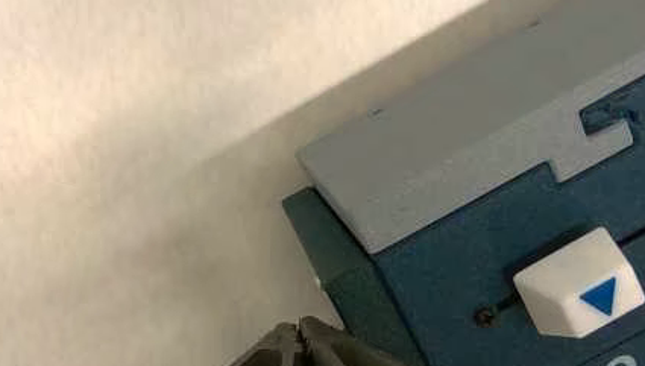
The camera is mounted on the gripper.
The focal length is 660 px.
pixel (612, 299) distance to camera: 0.131 meters
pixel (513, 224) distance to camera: 0.138 meters
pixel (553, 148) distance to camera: 0.137 meters
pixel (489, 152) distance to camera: 0.135 meters
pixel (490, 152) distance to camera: 0.135 meters
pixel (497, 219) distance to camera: 0.137 meters
